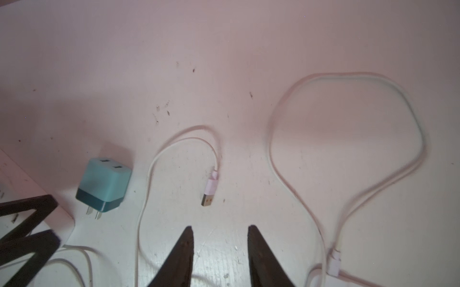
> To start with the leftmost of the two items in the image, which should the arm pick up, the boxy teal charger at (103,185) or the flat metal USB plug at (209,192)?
the boxy teal charger
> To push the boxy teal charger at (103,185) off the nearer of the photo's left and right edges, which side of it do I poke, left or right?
right
